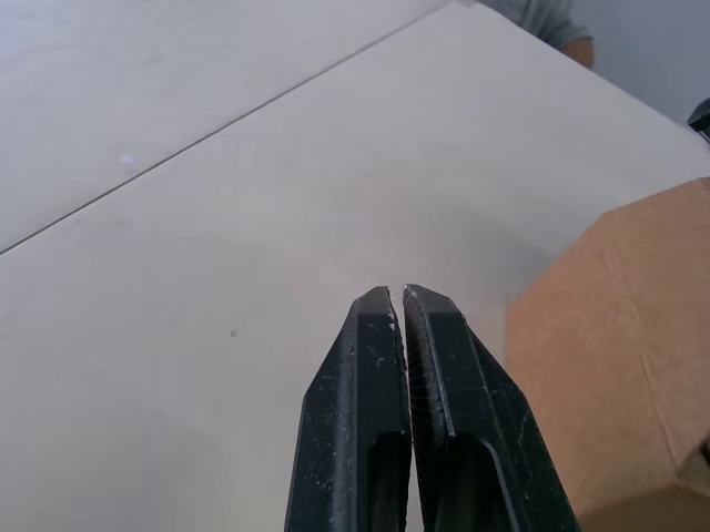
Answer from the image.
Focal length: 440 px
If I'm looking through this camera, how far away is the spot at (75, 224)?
15.1cm
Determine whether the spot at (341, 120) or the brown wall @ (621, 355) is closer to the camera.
the brown wall @ (621, 355)
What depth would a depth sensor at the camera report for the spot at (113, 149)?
17.8cm
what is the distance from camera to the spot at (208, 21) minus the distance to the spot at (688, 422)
16.7cm
